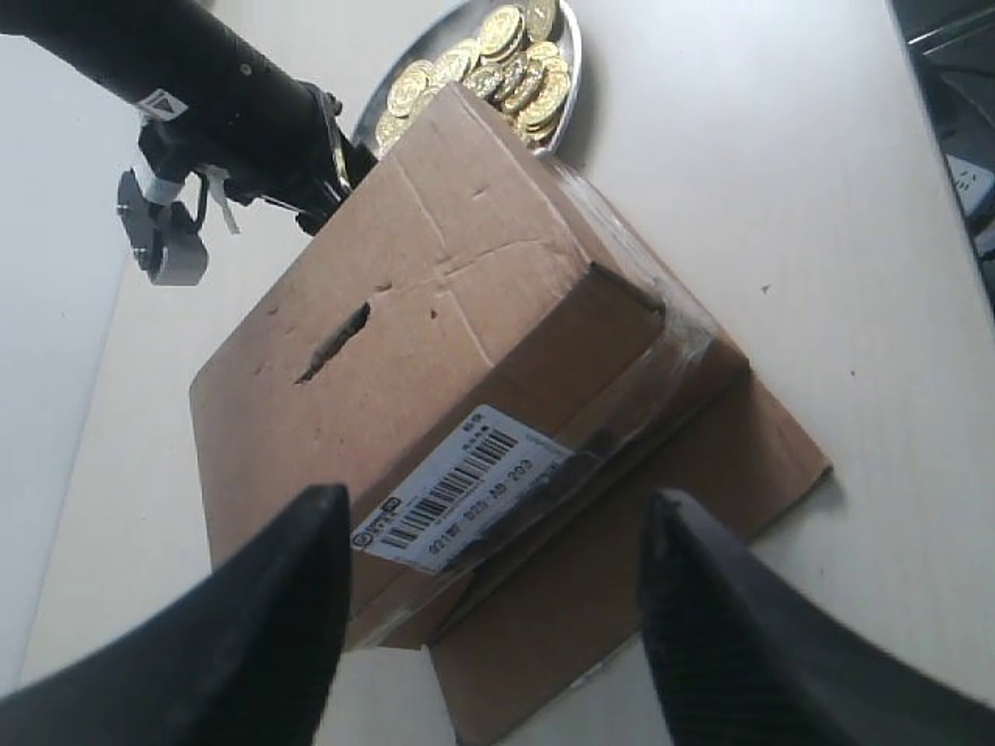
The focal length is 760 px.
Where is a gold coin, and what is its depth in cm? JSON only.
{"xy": [551, 100], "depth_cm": 41.1}
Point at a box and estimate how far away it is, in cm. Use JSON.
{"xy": [540, 628], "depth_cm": 31.6}
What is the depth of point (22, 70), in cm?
75.9
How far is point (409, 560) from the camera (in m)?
0.29
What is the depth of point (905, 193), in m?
0.28
